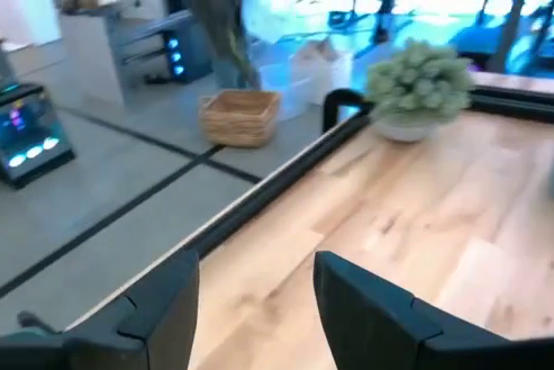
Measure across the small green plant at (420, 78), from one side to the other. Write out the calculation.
Real size ≈ 11.3 cm
Edges: (420, 42), (420, 123)
Size in pixels = 123 - 42 = 81 px
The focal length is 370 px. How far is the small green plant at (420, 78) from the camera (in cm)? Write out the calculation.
Depth = focal length · real size / size in pixels = 370 · 11.3 / 81 = 51.6 cm
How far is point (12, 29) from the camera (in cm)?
421.5
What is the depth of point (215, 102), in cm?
244.5
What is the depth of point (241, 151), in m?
2.296
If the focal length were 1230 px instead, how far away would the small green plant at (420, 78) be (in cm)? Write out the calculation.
Depth = focal length · real size / size in pixels = 1230 · 11.3 / 81 = 171.6 cm
